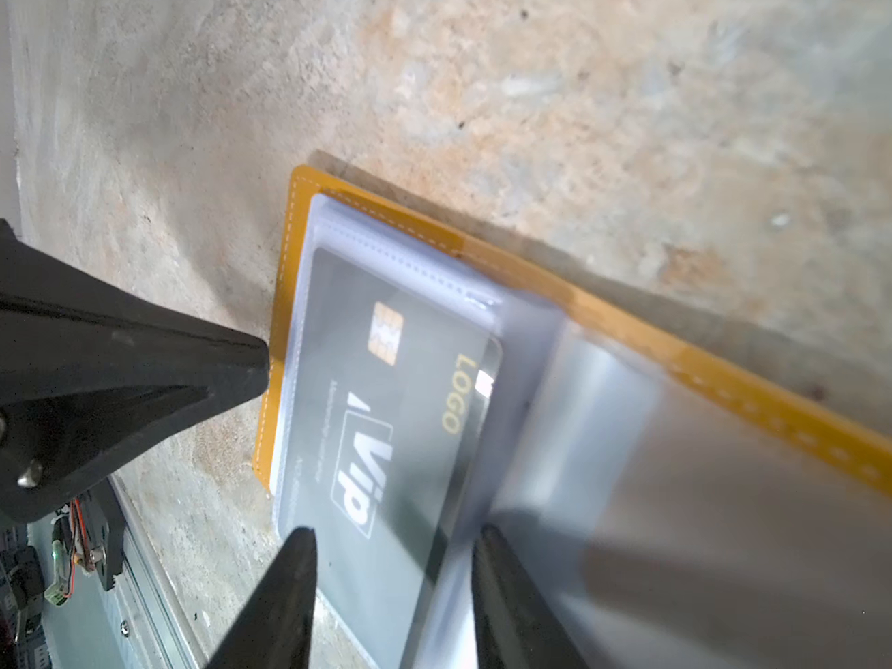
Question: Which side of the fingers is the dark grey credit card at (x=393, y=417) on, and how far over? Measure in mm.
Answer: Roughly 3 mm right.

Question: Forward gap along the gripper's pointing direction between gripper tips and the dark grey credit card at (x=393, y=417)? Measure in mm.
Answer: Approximately 15 mm.

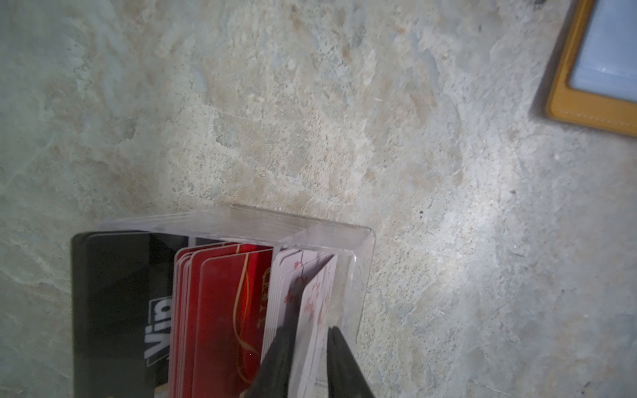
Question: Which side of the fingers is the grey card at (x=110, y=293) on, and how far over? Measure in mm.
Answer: Roughly 73 mm left.

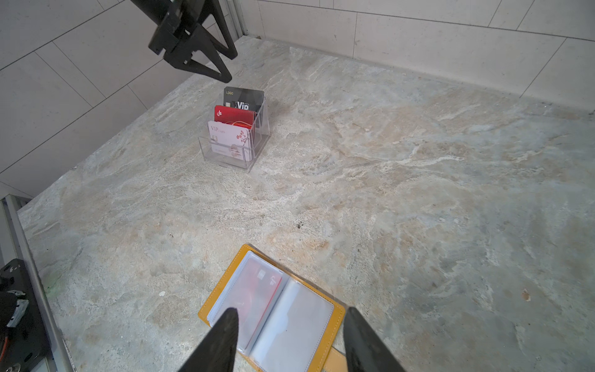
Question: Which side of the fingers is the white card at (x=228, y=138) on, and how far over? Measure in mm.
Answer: Roughly 102 mm left.

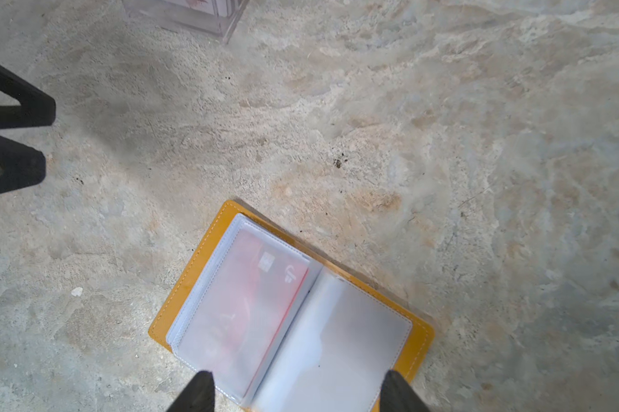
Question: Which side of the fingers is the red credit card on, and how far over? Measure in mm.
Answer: Roughly 26 mm left.

